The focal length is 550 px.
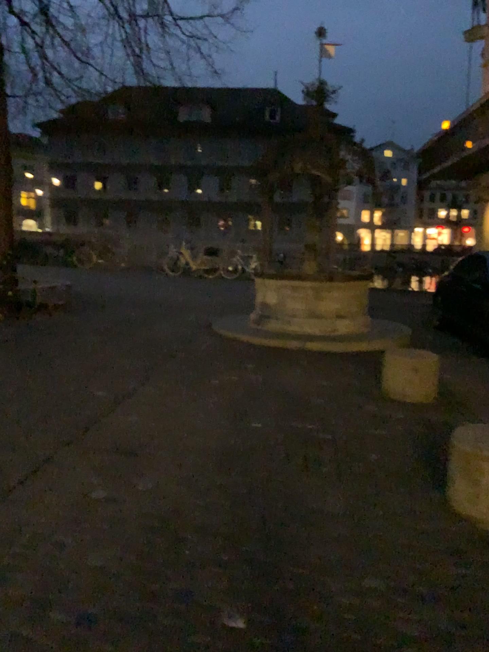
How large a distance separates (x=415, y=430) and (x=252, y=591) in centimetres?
236

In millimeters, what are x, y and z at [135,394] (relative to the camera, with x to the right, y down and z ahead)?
(-917, 642, 4613)

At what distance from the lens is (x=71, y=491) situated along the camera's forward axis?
2.83m

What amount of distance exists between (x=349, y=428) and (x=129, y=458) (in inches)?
65.5

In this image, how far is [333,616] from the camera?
77.3 inches

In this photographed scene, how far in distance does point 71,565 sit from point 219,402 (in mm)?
2422

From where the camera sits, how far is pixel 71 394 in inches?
177

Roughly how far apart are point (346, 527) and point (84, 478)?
1.42 m

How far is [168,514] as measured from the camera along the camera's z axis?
2635 mm

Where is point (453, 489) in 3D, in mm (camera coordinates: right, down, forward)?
(1061, 860, 2758)

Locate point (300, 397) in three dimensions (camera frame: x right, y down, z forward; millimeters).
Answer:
(503, 692, 4812)

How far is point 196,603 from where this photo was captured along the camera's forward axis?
200 cm

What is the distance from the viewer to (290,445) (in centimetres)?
366

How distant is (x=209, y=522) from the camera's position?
8.48 ft

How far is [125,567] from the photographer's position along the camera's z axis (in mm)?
2188

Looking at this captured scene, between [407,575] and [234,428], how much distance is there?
1901mm

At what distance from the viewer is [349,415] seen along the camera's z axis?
14.4ft
